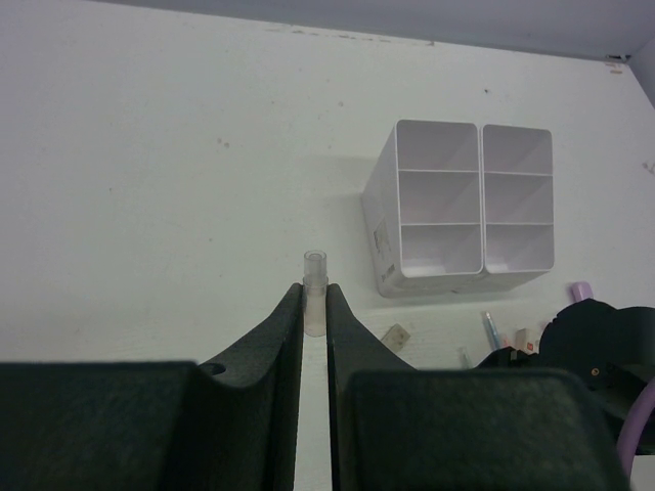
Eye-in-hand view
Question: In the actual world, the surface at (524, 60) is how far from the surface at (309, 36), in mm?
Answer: 399

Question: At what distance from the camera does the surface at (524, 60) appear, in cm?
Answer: 72.0

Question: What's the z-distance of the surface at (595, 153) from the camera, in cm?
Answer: 65.4

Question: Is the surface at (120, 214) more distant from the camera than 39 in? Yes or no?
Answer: No

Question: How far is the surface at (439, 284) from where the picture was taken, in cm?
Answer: 43.5

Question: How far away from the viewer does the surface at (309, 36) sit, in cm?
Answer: 61.8

